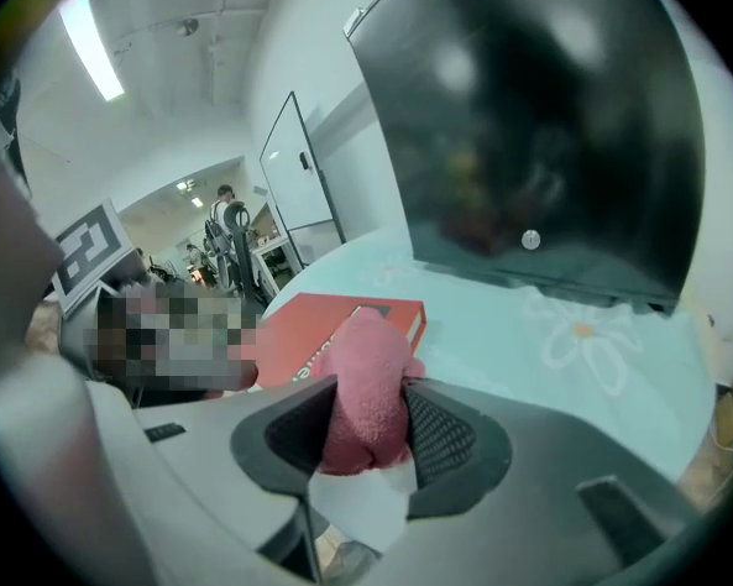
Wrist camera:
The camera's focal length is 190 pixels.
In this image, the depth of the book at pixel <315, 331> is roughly 23 centimetres.
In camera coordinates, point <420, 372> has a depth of 11 centimetres.
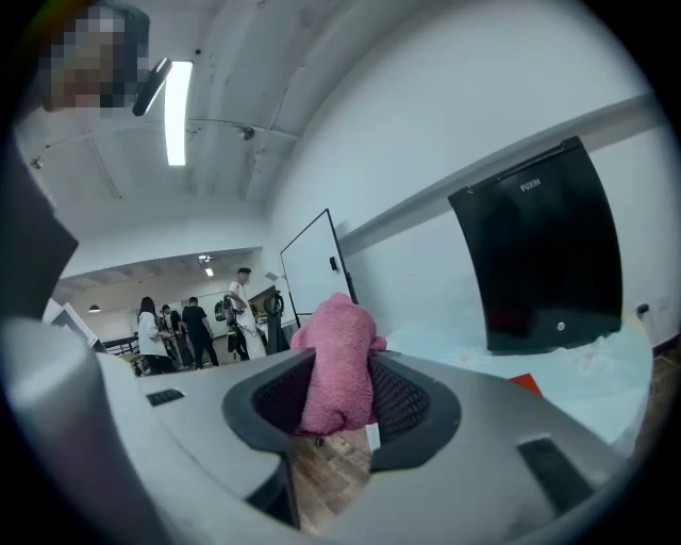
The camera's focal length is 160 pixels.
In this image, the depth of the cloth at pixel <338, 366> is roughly 9 centimetres.
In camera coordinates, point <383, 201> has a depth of 105 centimetres.
